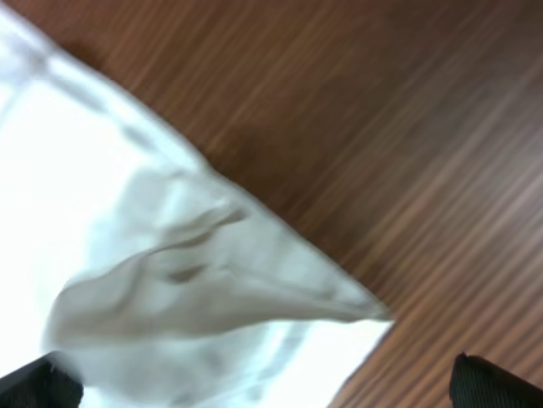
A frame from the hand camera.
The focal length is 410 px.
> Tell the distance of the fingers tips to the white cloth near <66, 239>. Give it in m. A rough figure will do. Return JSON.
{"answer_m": 0.13}
